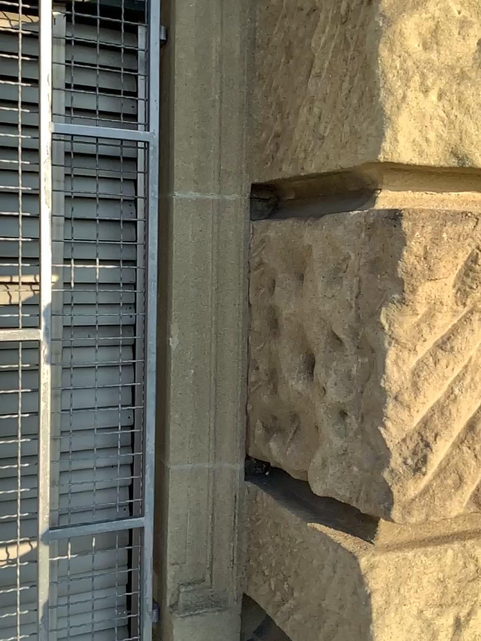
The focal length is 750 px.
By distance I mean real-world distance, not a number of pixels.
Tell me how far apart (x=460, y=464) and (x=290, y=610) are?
444mm

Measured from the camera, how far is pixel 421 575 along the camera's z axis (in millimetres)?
1100

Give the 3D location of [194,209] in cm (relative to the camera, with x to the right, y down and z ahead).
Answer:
(-9, -21, 141)

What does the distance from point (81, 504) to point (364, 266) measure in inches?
31.4

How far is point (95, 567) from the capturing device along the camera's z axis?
1544mm

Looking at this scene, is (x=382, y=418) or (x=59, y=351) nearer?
(x=382, y=418)

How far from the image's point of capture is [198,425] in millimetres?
1442

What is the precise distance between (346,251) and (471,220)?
18 cm

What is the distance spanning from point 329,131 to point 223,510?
741mm

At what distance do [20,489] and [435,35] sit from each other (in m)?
1.09

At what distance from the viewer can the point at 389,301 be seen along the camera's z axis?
105cm

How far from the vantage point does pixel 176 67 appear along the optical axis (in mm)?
1382

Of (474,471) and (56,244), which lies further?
(56,244)

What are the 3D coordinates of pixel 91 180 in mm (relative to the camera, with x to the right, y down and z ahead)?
(-283, -266, 1433)

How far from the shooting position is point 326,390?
1172 mm

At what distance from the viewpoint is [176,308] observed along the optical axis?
143 centimetres

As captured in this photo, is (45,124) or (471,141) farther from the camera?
(45,124)

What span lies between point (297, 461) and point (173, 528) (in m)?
0.32

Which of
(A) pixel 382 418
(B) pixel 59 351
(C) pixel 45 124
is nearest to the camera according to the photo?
(A) pixel 382 418

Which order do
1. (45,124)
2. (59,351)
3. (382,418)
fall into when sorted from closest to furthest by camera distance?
(382,418) → (45,124) → (59,351)

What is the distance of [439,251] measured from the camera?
1.03 meters

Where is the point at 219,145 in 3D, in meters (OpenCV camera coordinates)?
(-0.04, -0.33, 1.39)

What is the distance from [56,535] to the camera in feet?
4.91
